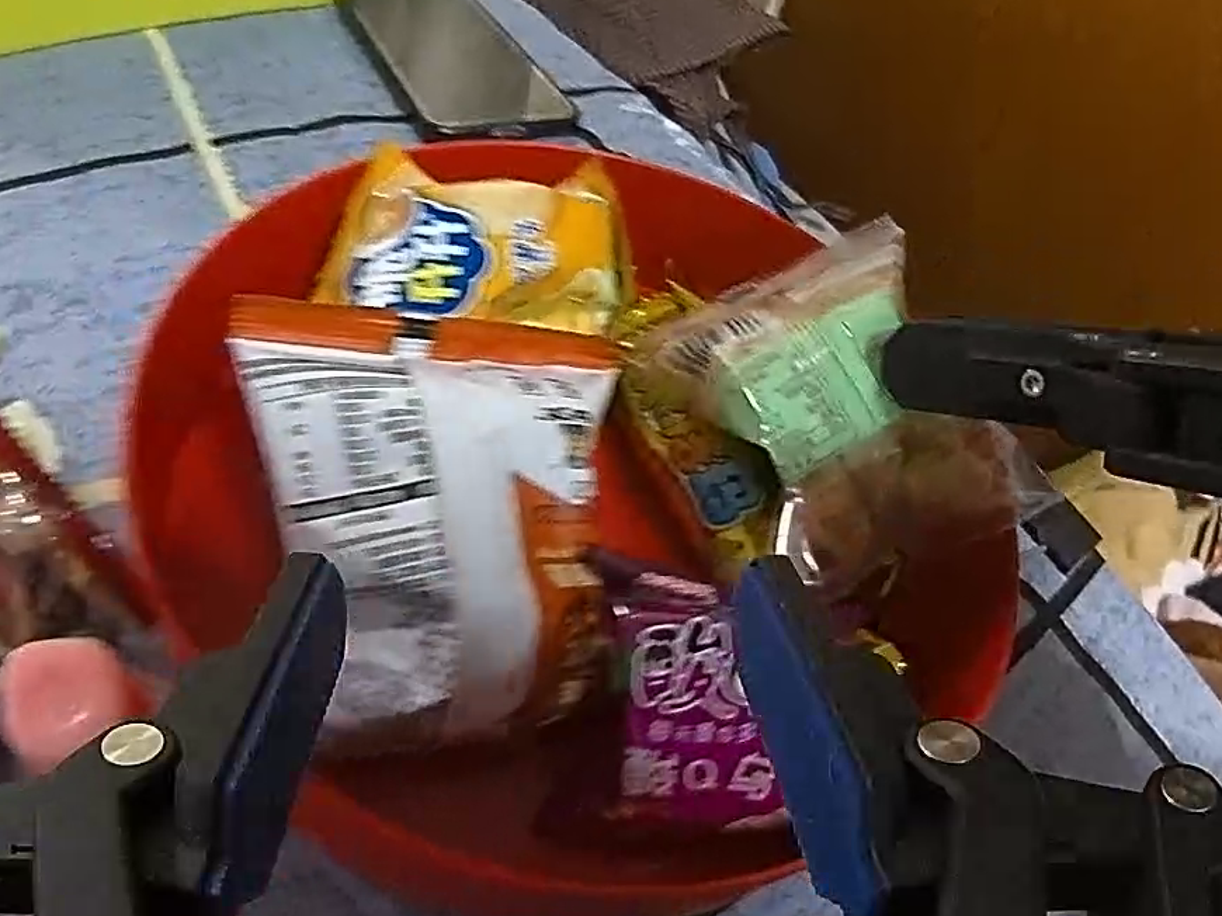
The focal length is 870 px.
To land on the yellow packet at pixel (517, 252), should the orange-and-white packet at pixel (423, 454) move up or down on screen?
a: up
b: down
=> a
Is the orange-and-white packet at pixel (423, 454) wider than what fits between fingers that open to 10 centimetres?
a: Yes
b: No
=> b
For horizontal centring in the photo, must the orange-and-white packet at pixel (423, 454) travel left or right?
a: left
b: right
=> b
